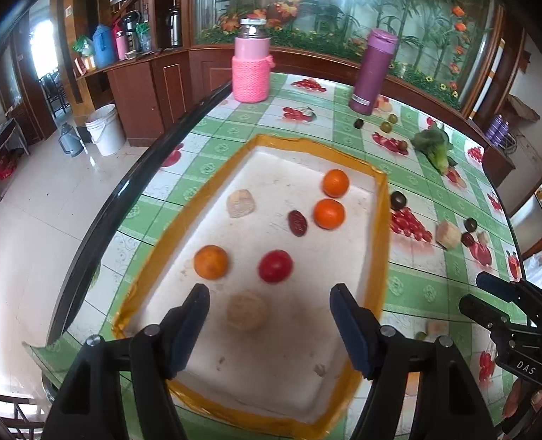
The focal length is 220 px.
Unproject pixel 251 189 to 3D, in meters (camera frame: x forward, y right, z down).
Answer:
(0.264, -0.024, -0.038)

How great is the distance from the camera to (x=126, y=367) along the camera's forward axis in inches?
2.15

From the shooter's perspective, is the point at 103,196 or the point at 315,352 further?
the point at 103,196

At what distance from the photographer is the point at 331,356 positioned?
160 mm

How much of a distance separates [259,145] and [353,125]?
23.1cm

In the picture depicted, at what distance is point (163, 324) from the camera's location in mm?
72

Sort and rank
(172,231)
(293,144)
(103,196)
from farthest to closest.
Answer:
1. (103,196)
2. (293,144)
3. (172,231)

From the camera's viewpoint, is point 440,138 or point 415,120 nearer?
point 440,138

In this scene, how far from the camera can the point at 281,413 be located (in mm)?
126

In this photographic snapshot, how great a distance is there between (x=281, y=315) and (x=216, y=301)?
6.1 centimetres

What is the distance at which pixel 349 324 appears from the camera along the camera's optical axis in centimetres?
8.3

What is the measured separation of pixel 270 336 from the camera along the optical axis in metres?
0.17

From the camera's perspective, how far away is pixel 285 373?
0.15m

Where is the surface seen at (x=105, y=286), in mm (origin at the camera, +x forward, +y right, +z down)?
(175, -179, 70)

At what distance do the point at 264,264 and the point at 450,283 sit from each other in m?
0.26

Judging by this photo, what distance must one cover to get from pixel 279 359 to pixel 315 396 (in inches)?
1.91

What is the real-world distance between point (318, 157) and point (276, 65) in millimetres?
1068

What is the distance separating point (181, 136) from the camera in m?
0.32

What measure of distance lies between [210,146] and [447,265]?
39.7 cm

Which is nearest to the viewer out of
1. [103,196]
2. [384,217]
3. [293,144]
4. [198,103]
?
[384,217]

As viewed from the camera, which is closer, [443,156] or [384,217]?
[384,217]

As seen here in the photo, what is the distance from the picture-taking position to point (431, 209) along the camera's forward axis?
28.4cm

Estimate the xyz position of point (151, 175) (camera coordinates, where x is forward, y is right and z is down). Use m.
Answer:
(0.267, -0.167, -0.064)
